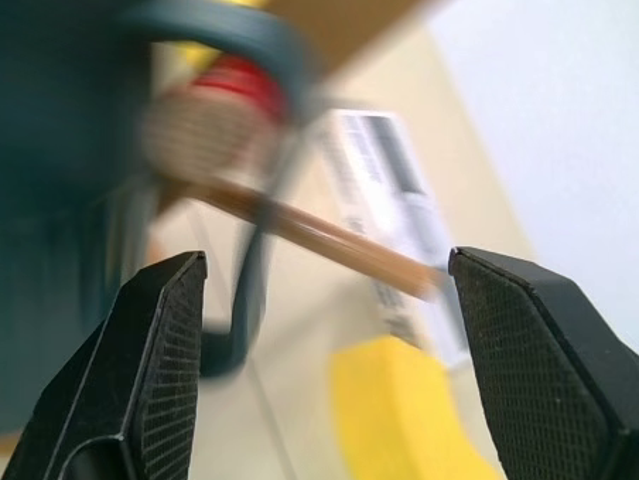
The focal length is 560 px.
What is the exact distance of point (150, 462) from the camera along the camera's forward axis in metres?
0.060

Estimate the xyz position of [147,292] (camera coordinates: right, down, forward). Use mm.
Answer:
(-23, 7, 74)

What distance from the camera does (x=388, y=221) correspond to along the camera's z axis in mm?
374

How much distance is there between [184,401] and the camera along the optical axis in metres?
0.075

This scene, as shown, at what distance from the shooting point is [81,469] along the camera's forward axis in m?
0.054

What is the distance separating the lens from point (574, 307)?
0.073 meters

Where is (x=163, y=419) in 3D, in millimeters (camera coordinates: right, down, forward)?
(-19, 22, 66)

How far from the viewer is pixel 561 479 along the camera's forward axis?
67mm

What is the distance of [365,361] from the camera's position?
0.874ft

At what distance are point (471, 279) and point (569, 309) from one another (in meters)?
0.023

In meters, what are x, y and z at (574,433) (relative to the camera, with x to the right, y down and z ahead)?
(0.028, 0.022, 0.064)

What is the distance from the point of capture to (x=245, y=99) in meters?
0.091

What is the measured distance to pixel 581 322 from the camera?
7.1 centimetres

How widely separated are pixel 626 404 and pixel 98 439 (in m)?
0.055

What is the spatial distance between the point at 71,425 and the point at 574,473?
2.18 inches
